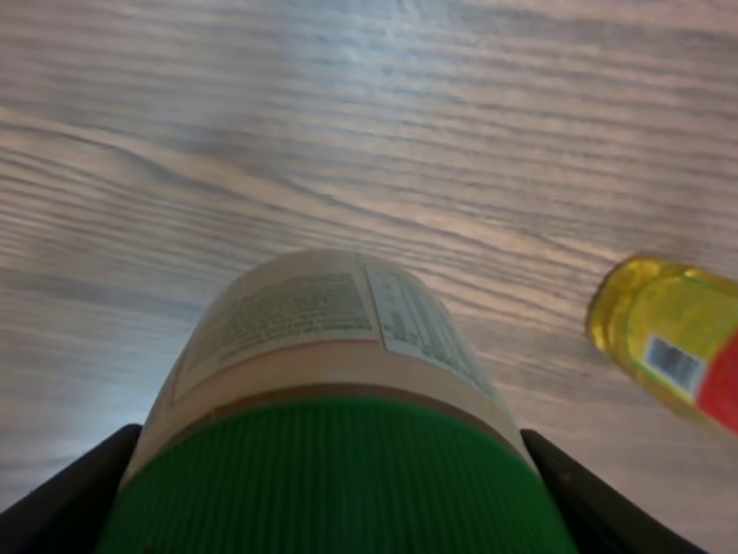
> nearer the camera? pixel 380,203 or the jar located at 325,347
(A) the jar located at 325,347
(B) pixel 380,203
(A) the jar located at 325,347
> Quick one: depth of pixel 283,248?
(A) 0.38 metres
(B) 0.24 metres
(B) 0.24 metres
> what depth is pixel 640,314 at
(A) 0.25 metres
(B) 0.39 metres
(A) 0.25 metres
